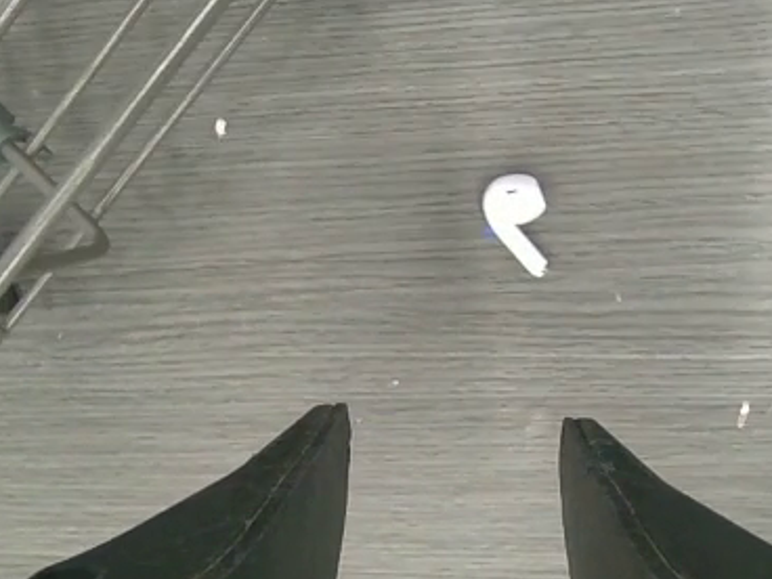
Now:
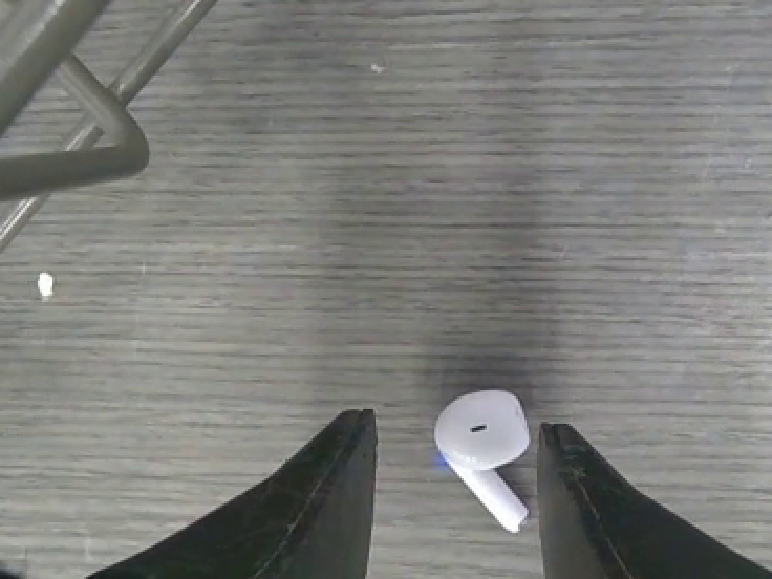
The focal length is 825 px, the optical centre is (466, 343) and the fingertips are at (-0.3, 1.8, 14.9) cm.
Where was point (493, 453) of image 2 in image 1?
[521, 212]
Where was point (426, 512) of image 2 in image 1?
[479, 273]
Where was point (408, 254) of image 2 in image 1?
[460, 88]
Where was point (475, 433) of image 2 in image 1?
[509, 195]
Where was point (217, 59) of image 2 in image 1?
out of view
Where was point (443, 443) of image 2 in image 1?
[488, 210]
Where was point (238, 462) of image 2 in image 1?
[348, 244]
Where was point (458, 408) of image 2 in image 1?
[497, 184]
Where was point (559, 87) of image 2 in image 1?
out of view
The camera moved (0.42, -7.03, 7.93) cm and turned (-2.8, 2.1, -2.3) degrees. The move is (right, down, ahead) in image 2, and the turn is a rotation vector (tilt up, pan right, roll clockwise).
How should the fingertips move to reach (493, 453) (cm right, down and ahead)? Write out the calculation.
Same point in image 1: (521, 212)
Lens distortion: small
Without the rotation = (521, 212) rotated by (2.8, -2.1, 2.3) degrees = (497, 172)
Disparity in y = 172 − 453 = -281 px
Pixels from centre = 172 − 343 = -171 px
Depth = (focal length × move down − pixels from centre × move ahead) / disparity = (825 × (-7.03) − (-171) × 7.93) / (-281) = (-5799.75 − (-1356.03)) / (-281) = -4443.72 / (-281) = 15.8 cm
Right of the camera = (x − centre x) × depth / focal length = (493 − 466) × 15.8 / 825 = 0.5 cm
Down from the camera = (y − centre y) × depth / focal length = (453 − 343) × 15.8 / 825 = 2.1 cm
Offset = (right, down, depth) − fingertips = (0.5, 2.1, 15.8) − (-0.3, 1.8, 14.9) = (0.8, 0.3, 0.9) cm
Between the fingers? yes
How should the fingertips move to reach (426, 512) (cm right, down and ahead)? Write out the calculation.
Same point in image 1: (479, 273)
Lens distortion: small
Without the rotation = (479, 273) rotated by (2.8, -2.1, 2.3) degrees = (452, 232)
Disparity in y = 232 − 512 = -280 px
Pixels from centre = 232 − 343 = -111 px
Depth = (focal length × move down − pixels from centre × move ahead) / disparity = (825 × (-7.03) − (-111) × 7.93) / (-280) = (-5799.75 − (-880.23)) / (-280) = -4919.52 / (-280) = 17.6 cm
Right of the camera = (x − centre x) × depth / focal length = (426 − 466) × 17.6 / 825 = -0.9 cm
Down from the camera = (y − centre y) × depth / focal length = (512 − 343) × 17.6 / 825 = 3.6 cm
Offset = (right, down, depth) − fingertips = (-0.9, 3.6, 17.6) − (-0.3, 1.8, 14.9) = (-0.6, 1.8, 2.7) cm
Between the fingers? no
